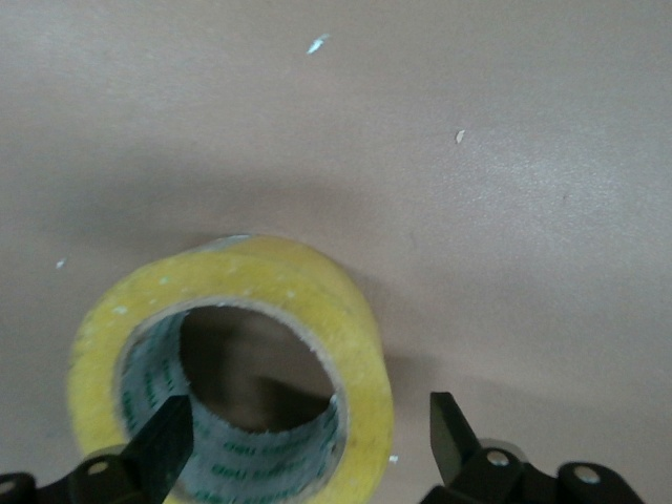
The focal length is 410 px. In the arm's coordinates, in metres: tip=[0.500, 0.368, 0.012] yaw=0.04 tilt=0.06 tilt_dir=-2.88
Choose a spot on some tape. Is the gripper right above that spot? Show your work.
Tape: at (330, 459)
Where the gripper would land: (315, 385)
Error right in the picture ≈ 0.009 m
Error up in the picture ≈ -0.009 m
Picture right, in the arm's axes = (cos(yaw), sin(yaw)) = (cos(0.04), sin(0.04)) = (0.999, 0.040)
Picture up, in the arm's axes = (-sin(yaw), cos(yaw)) = (-0.040, 0.999)
Move = error right × picture right + error up × picture up = 0.009 × (0.999, 0.040) + (-0.009) × (-0.040, 0.999) = (0.009, -0.009) m
Goal = tip + move = (0.500, 0.368) + (0.009, -0.009) = (0.509, 0.359) m
Length of the move = √(0.009² + (-0.009)²) = 0.013 m
Lined up (within 0.02 m)? 0.013 < 0.02, so yes
